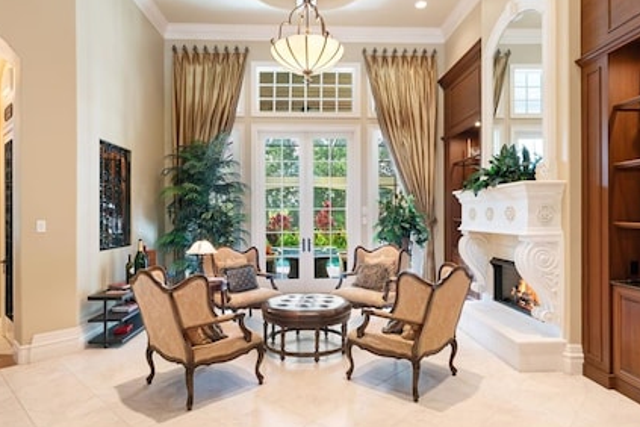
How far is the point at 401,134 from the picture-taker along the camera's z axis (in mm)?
6596

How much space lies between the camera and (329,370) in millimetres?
3713

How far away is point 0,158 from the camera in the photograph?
4.90 meters

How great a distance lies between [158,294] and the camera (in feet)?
10.0

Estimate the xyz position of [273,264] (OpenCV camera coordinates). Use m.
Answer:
(-0.78, 0.84, 6.76)

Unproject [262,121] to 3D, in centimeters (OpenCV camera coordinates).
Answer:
(-95, -152, 673)

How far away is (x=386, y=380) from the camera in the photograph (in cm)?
346

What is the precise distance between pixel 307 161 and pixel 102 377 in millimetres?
4319

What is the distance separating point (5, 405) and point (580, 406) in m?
4.29

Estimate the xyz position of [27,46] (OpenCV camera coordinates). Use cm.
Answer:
(-278, -159, 385)

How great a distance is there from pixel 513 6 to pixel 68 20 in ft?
14.8

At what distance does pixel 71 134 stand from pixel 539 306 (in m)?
4.99

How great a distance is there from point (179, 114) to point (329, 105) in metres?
2.45

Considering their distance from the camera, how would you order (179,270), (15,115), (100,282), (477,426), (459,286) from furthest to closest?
(179,270) > (100,282) > (15,115) > (459,286) > (477,426)

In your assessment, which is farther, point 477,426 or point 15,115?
point 15,115

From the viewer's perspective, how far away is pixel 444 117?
21.7ft

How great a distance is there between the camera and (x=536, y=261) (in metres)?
3.64

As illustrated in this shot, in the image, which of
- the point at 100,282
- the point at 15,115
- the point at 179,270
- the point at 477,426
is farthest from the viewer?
the point at 179,270

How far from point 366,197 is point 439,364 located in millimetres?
3398

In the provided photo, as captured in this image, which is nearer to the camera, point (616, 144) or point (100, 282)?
point (616, 144)

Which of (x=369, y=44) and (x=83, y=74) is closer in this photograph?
(x=83, y=74)

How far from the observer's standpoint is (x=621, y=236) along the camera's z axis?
11.0 ft

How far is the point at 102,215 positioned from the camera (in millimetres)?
4678
